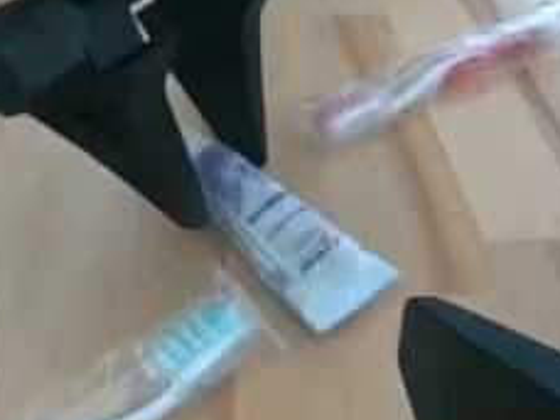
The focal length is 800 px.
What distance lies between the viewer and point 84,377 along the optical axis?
24.4 cm

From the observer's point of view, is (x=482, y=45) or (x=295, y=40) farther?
(x=295, y=40)

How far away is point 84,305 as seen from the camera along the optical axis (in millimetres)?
266

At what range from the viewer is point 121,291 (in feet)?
0.895

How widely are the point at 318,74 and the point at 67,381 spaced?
204mm

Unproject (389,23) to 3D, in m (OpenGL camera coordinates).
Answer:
(0.055, 0.097, -0.428)

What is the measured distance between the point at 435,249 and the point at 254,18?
104 millimetres

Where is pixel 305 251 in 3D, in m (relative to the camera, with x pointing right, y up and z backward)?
(0.008, -0.014, -0.280)

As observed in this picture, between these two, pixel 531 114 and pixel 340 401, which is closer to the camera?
pixel 340 401

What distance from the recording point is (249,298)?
0.836 feet

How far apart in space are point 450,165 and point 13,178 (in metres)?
0.177

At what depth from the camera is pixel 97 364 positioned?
0.813ft

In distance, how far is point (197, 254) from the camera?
28.9cm

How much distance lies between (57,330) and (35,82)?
0.333 feet

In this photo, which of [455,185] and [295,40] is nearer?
[455,185]

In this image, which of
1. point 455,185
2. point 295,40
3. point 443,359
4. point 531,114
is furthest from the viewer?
point 295,40

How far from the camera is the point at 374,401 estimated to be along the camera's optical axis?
0.248 m

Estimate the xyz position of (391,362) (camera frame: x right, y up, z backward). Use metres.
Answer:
(0.033, -0.047, -0.260)

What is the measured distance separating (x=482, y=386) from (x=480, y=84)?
0.310 m

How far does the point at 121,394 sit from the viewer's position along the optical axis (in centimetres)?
24.0

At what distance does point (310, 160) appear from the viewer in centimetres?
33.4

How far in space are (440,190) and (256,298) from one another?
93 millimetres

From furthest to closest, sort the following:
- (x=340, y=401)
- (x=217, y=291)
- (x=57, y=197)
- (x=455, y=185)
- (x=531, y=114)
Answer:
(x=531, y=114)
(x=455, y=185)
(x=57, y=197)
(x=217, y=291)
(x=340, y=401)
